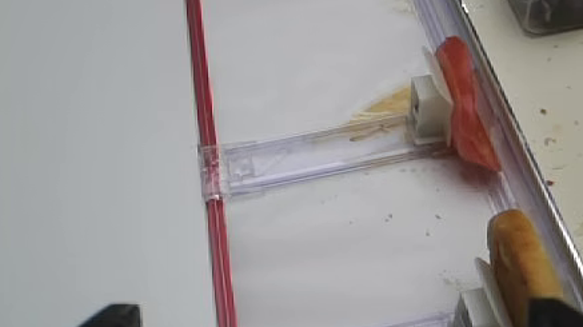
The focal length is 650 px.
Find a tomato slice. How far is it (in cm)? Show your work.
Pixel: (471, 140)
Opposite edges: (445, 39), (479, 164)
Apparent size = √((479 - 445)² + (164 - 39)²) = 130 px
True size ≈ 7.8 cm
Depth = focal length · true size / apparent size = 650 · 7.8 / 130 = 39.0 cm
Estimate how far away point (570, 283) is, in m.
0.348
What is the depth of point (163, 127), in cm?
43.0
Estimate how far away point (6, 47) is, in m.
0.481
